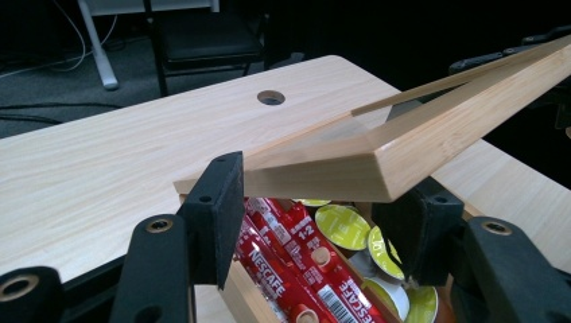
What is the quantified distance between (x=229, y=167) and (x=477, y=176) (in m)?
0.452

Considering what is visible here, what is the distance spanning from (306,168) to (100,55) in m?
2.124

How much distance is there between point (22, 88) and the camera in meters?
1.527

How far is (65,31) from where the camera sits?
174.8 centimetres

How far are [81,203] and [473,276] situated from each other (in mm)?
373

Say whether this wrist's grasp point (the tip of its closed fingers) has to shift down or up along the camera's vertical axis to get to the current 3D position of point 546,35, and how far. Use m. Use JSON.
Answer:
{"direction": "up", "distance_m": 0.111}

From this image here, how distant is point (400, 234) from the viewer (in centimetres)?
8.7

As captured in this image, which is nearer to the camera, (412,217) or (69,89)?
(412,217)

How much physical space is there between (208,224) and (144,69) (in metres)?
2.009

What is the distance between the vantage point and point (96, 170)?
14.15 inches

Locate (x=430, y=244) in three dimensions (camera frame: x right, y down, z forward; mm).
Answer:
(37, 21, 74)

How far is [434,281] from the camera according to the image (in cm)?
7.8

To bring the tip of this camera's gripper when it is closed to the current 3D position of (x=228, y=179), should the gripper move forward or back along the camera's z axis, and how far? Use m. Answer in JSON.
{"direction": "back", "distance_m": 0.029}

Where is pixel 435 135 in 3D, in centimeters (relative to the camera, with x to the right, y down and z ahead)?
(4.4, -0.8, 8.6)

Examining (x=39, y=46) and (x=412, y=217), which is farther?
(x=39, y=46)

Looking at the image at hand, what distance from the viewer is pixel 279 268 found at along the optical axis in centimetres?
21.6

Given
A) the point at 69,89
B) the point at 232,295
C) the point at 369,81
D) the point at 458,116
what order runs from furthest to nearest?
the point at 69,89 → the point at 369,81 → the point at 232,295 → the point at 458,116

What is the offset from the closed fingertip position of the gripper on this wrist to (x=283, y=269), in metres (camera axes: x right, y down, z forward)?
(-0.011, 0.073, 0.103)

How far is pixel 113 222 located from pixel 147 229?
292 mm

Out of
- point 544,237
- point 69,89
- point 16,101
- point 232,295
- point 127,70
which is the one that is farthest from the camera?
point 127,70

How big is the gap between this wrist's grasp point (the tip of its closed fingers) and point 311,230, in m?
0.134

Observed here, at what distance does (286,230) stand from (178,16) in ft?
4.442

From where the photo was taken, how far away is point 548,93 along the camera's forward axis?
20.5cm

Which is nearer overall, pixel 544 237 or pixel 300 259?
pixel 300 259

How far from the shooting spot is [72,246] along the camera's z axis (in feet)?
0.940

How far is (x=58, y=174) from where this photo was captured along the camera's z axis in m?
0.349

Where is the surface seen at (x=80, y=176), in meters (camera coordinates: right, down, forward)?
(-0.247, 0.018, 0.349)
